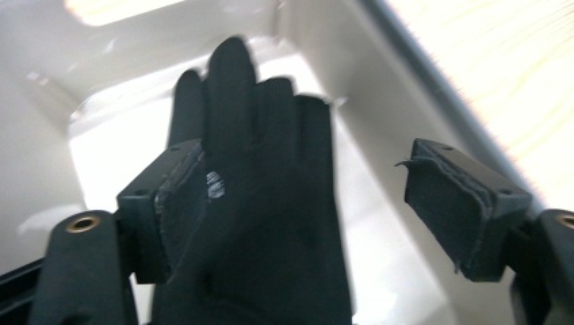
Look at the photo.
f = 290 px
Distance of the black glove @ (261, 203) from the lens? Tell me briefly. The distance between the lens and the black glove @ (261, 203) is 18.3 centimetres.
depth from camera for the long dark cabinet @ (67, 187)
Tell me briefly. There isn't a long dark cabinet in this view.
